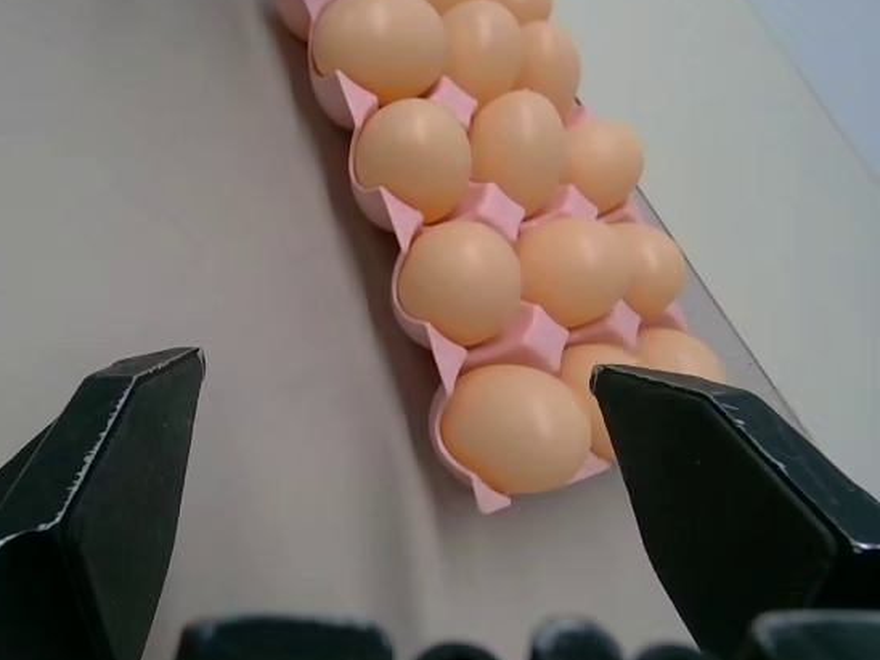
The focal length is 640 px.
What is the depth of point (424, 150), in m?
0.20
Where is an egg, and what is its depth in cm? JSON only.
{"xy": [460, 268], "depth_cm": 19.3}
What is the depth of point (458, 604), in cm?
19.7
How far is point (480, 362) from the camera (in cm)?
20.5
